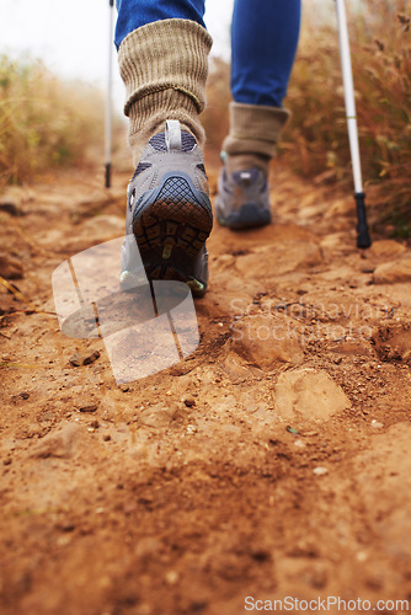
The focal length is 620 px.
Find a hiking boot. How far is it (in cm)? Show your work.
Pixel: (167, 213)
Edge pixels: (164, 278), (174, 121)
Apparent size = sqrt((174 - 164)^2 + (278 - 121)^2) = 157 px
Actual size: about 18.9 cm
Distance from the camera = focal length * actual size / apparent size = 620 * 18.9 / 157 = 74.6 cm
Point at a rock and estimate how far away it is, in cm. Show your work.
Pixel: (279, 258)
Edge pixels: (236, 268), (320, 249)
Apparent size = sqrt((320 - 236)^2 + (268 - 249)^2) = 86 px
Actual size: about 14.8 cm
Distance from the camera = focal length * actual size / apparent size = 620 * 14.8 / 86 = 106.7 cm
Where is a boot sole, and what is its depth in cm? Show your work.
Pixel: (175, 233)
Edge pixels: (169, 174), (195, 295)
Apparent size = sqrt((195 - 169)^2 + (295 - 174)^2) = 124 px
Actual size: about 14.7 cm
Distance from the camera = focal length * actual size / apparent size = 620 * 14.7 / 124 = 73.5 cm
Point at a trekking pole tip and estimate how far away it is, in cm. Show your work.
Pixel: (362, 222)
Edge pixels: (359, 192), (364, 247)
Apparent size = sqrt((364 - 359)^2 + (247 - 192)^2) = 55 px
Actual size: about 9.6 cm
Distance from the camera = focal length * actual size / apparent size = 620 * 9.6 / 55 = 108.2 cm
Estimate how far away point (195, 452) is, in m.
0.61
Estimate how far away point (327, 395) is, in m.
0.69
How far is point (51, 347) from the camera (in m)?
0.80
